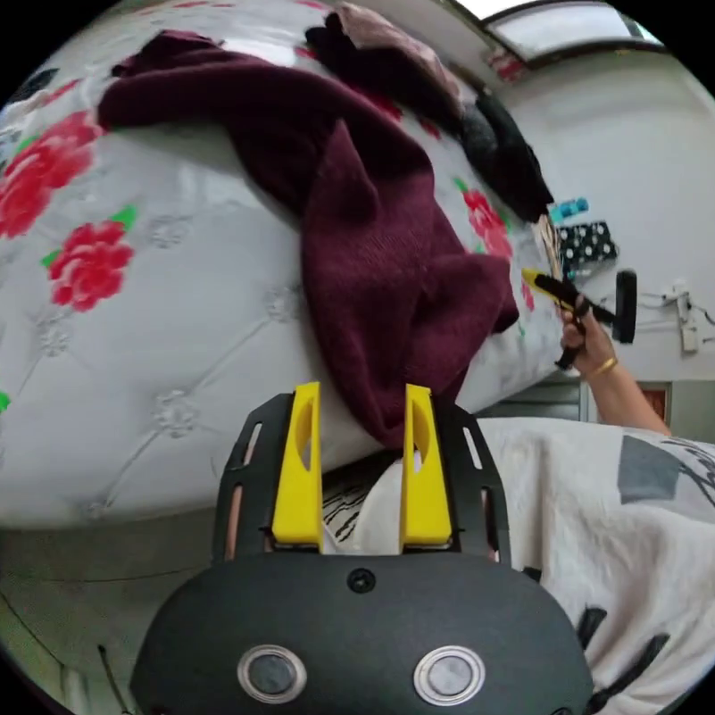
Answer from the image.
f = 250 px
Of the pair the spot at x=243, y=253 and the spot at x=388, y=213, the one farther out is the spot at x=388, y=213.
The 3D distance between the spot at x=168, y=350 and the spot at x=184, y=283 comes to 61 millimetres.
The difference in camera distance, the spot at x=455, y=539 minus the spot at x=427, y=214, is -218 millimetres.
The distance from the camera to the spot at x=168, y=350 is 177 millimetres.
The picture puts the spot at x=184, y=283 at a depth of 189 millimetres.
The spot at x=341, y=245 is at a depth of 244 millimetres.
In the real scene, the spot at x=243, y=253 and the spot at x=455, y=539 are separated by 266 millimetres, point to point.
